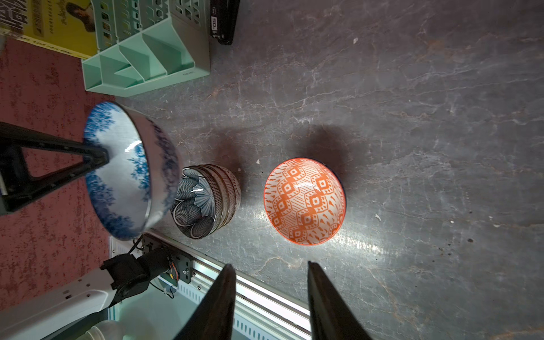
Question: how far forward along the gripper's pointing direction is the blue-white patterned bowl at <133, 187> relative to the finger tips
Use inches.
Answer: approximately 4.8 inches

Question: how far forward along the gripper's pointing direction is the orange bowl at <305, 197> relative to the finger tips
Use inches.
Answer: approximately 7.9 inches

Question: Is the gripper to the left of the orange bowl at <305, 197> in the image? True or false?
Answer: true

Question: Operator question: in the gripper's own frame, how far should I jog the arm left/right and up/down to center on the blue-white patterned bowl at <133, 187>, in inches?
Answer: left 6.1 inches and down 1.1 inches

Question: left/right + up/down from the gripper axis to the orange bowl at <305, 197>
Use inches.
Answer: right 2.3 inches and down 3.8 inches

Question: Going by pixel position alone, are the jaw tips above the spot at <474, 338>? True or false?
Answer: true

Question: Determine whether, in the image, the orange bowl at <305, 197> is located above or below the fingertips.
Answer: above

